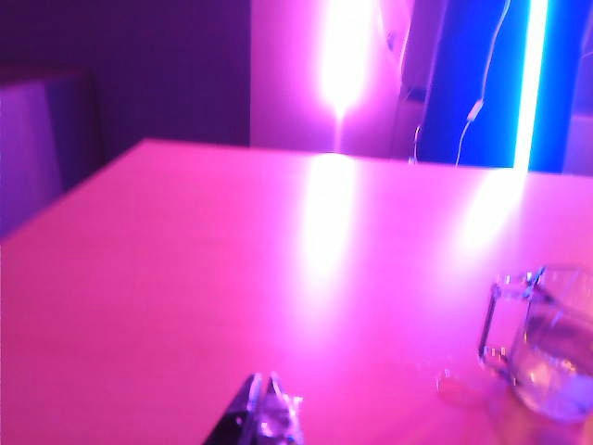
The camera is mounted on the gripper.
(1) Checking: how far is pixel x=208, y=210 from my camera right now?
[a] 119.2cm
[b] 62.5cm
Solution: b
(2) how much farther is pixel x=13, y=206 compared to pixel x=336, y=233
[a] 52.4cm
[b] 136.3cm
[c] 219.9cm
[d] 84.5cm
Solution: d
(3) Work out how far pixel x=49, y=420 is from the camera's viewpoint.
[a] 29.7cm
[b] 64.8cm
[c] 13.6cm
Solution: a
(4) In this picture, how far from the camera is pixel x=129, y=352?
[a] 36.1cm
[b] 8.6cm
[c] 17.6cm
Solution: a
(5) Can you tell if pixel x=67, y=390 is closer to the camera than pixel x=378, y=333?
[a] No
[b] Yes
Solution: b
(6) If you stretched a string from pixel x=208, y=210 straight to pixel x=67, y=390, how long would it be?
[a] 34.0cm
[b] 17.5cm
[c] 9.0cm
[d] 65.9cm
Solution: a
(7) What is the distance between pixel x=49, y=420 and pixel x=13, y=206, measured point to point?
[a] 23.0cm
[b] 141.1cm
[c] 77.1cm
[d] 42.1cm
Solution: b
